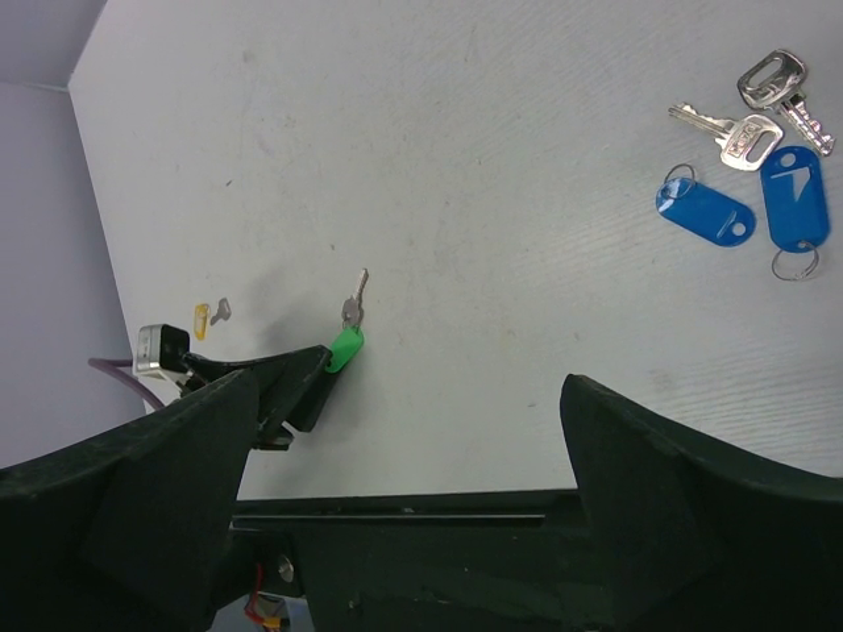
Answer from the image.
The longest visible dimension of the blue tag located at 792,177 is 4.8 centimetres.
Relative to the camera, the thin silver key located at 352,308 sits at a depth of 44.1 centimetres.
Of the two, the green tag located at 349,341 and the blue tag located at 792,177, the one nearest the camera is the blue tag.
